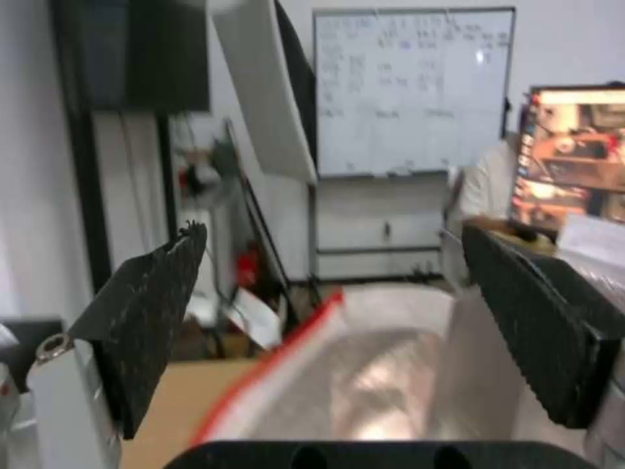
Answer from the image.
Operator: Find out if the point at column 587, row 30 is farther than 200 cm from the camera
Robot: Yes
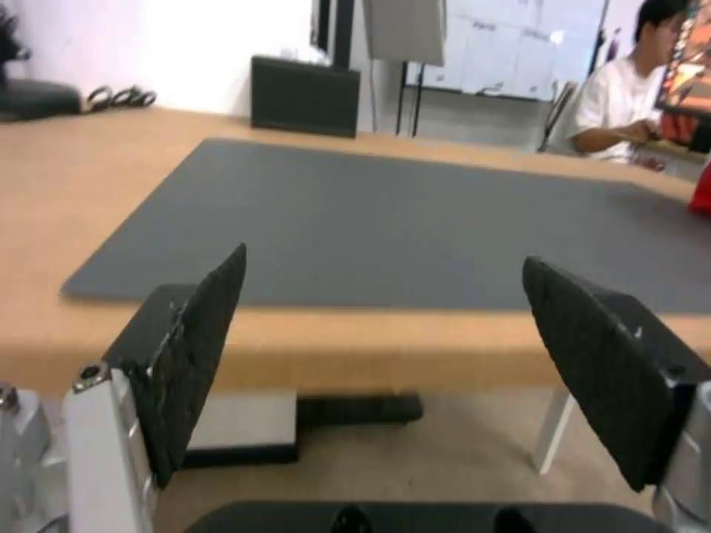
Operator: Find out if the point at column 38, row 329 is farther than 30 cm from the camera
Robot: No
